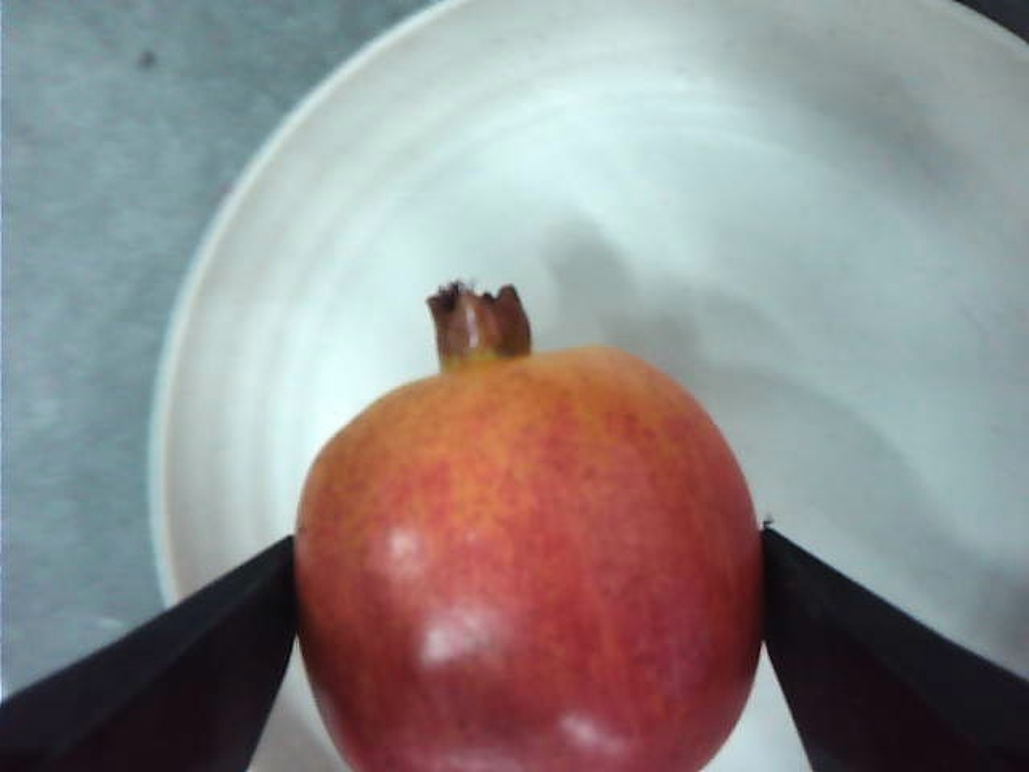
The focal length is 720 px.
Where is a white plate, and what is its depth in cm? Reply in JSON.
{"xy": [766, 197], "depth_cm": 15.1}
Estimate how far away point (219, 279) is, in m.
0.162
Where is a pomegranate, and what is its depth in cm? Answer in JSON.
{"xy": [531, 546], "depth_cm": 8.7}
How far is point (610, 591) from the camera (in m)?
0.087
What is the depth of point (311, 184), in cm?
16.5
